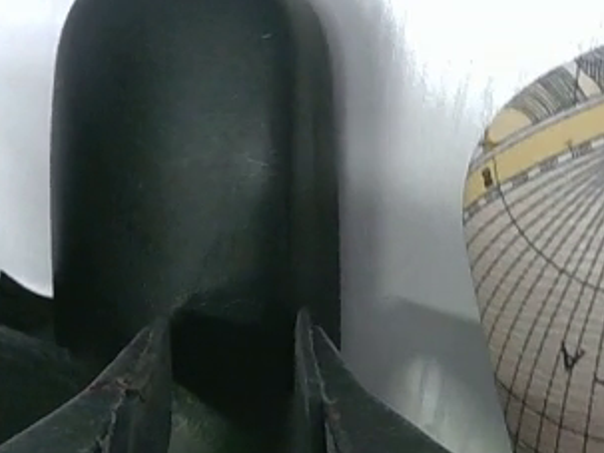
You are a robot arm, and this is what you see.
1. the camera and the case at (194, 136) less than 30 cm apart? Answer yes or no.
Yes.
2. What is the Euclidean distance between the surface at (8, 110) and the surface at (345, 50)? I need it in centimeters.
I'd say 11.4 cm.
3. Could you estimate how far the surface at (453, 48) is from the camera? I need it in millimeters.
About 151 mm.
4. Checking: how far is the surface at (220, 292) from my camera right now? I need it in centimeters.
The surface at (220, 292) sits about 14.8 cm away.
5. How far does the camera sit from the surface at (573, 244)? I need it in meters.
0.112 m from the camera.
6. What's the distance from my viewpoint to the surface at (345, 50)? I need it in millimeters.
It's 163 mm away.
